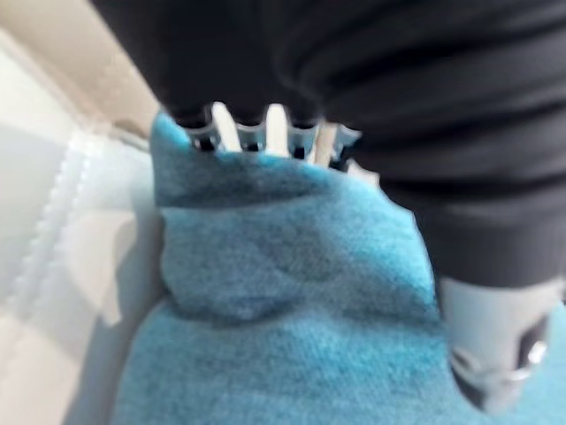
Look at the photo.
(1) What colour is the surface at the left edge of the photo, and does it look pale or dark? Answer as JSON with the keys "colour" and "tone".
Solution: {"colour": "off-white", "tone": "pale"}
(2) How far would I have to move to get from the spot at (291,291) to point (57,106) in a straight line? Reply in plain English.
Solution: About 11.9 cm, straight-line.
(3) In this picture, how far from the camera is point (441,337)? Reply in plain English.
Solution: About 10.4 cm from the camera.
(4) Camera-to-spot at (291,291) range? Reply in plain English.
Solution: Depth: 11.3 cm.
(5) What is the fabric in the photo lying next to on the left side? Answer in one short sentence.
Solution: The fabric is next to a pale, off-white surface with a stitched-looking seam.
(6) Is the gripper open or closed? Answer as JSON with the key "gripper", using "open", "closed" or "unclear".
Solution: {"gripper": "unclear"}
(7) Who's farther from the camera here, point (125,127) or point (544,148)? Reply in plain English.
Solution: Point (125,127).
